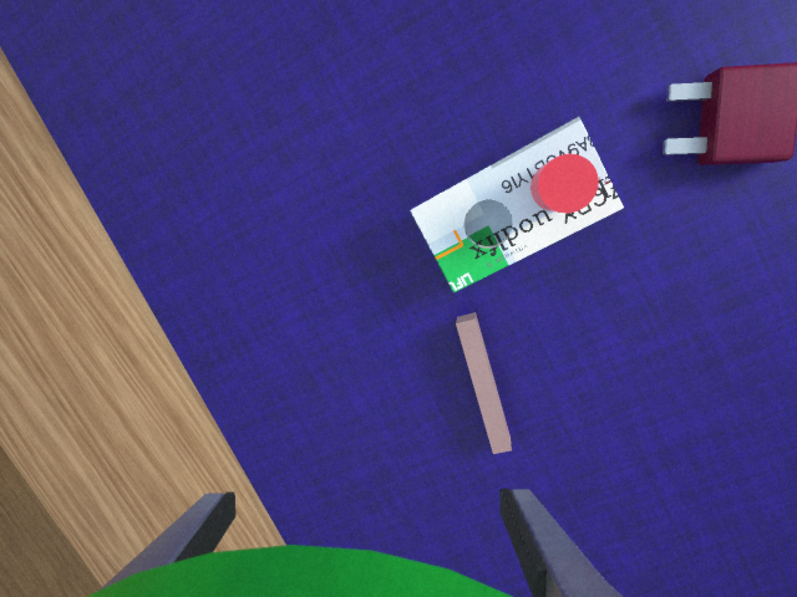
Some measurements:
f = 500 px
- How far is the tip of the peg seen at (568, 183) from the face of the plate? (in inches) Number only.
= 1.2
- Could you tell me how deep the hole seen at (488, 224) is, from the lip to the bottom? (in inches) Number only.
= 0.4
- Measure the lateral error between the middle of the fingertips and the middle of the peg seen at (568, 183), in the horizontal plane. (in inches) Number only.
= 4.1
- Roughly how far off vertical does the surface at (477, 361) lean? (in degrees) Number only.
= 89
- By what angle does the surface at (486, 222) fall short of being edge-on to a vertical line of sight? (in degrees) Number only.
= 90
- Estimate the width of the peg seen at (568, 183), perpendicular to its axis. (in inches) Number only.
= 0.8
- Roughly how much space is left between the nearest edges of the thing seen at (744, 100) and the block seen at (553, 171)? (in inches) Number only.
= 1.1
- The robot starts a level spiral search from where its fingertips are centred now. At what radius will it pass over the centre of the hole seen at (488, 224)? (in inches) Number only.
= 3.0
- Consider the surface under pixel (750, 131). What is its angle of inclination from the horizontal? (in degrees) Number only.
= 0
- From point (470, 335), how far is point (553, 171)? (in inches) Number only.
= 3.5
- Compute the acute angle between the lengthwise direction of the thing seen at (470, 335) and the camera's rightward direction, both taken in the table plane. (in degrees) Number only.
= 73
